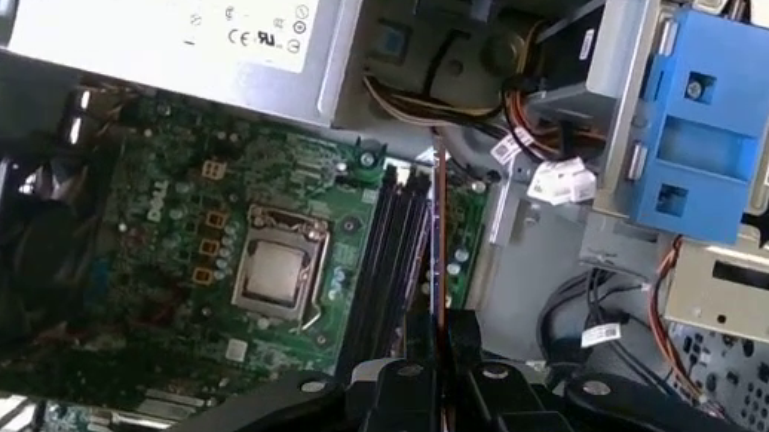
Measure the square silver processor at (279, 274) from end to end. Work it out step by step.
Actual span: about 6.7 cm
Endpoints: (272, 317), (291, 212)
Apparent span = sqrt((291 - 272)^2 + (317 - 212)^2) = 107 px
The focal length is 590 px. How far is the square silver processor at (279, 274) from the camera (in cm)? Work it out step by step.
Depth = focal length * actual span / apparent span = 590 * 6.7 / 107 = 36.9 cm
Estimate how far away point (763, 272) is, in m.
0.23
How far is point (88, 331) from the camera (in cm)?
37.2
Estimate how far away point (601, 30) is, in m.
0.23
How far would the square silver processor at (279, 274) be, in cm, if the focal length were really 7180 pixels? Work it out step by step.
Depth = focal length * actual span / apparent span = 7180 * 6.7 / 107 = 449.6 cm
